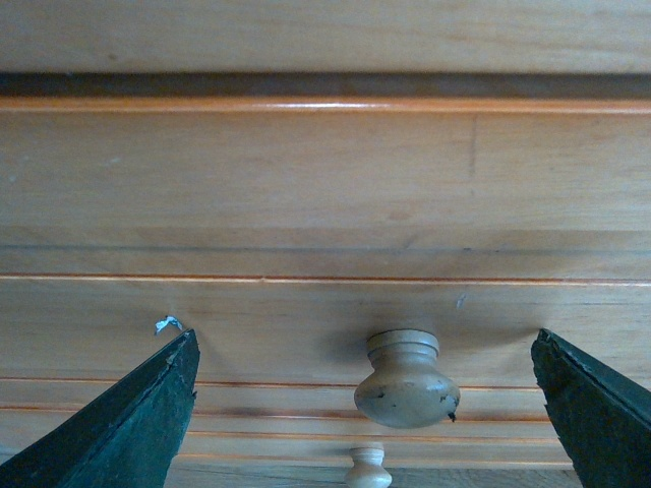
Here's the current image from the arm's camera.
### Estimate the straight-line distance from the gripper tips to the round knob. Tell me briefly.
About 15 millimeters from the round knob.

